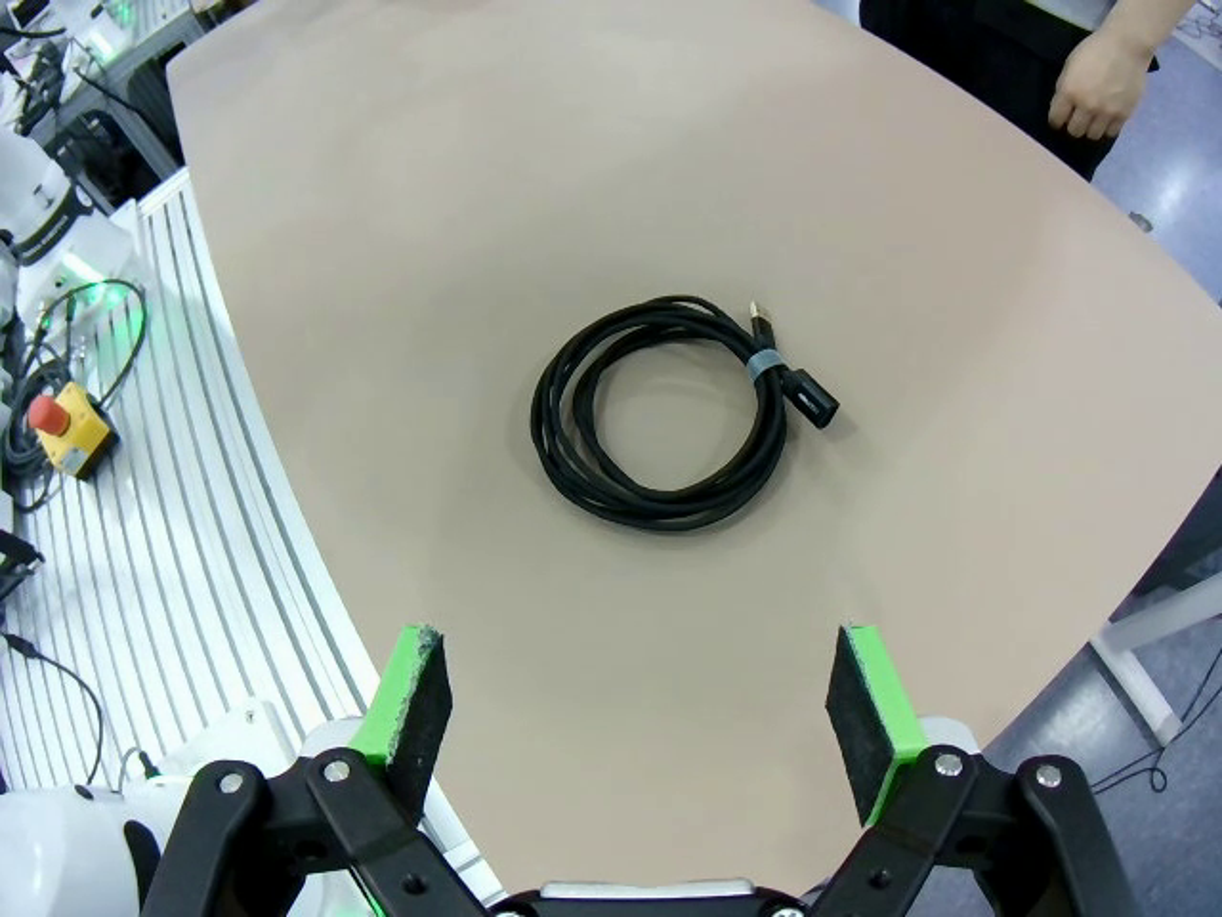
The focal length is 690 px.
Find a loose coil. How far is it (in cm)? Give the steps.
Position in the image: (560, 411)
Edge pixels: (567, 499), (771, 325)
Span in the image = √((771 − 567)² + (499 − 325)²) = 268 px
Physical span ≈ 15.2 cm
Depth = focal length × physical span / span in the image = 690 × 15.2 / 268 = 39.1 cm
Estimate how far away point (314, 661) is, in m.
0.504
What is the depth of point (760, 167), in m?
0.448
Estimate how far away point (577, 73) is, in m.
0.524
